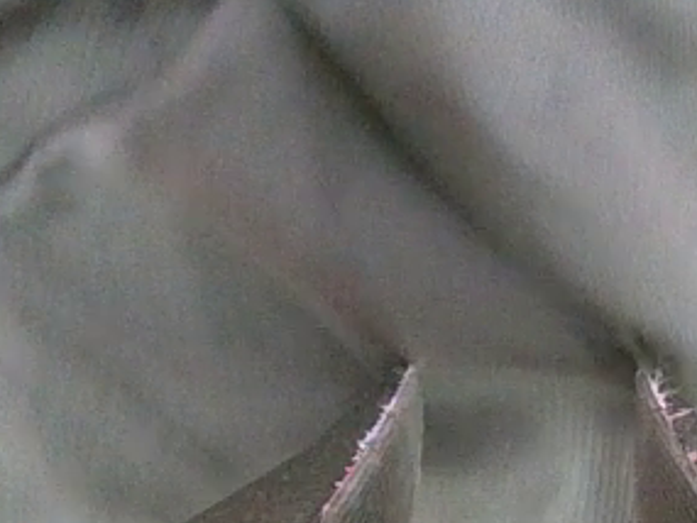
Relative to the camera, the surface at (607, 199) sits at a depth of 0.134 m.
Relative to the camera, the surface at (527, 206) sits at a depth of 0.135 m.
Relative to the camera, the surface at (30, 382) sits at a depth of 0.150 m.
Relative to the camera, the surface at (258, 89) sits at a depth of 0.136 m.
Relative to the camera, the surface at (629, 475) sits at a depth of 0.153 m.
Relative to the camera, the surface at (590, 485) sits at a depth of 0.153 m.
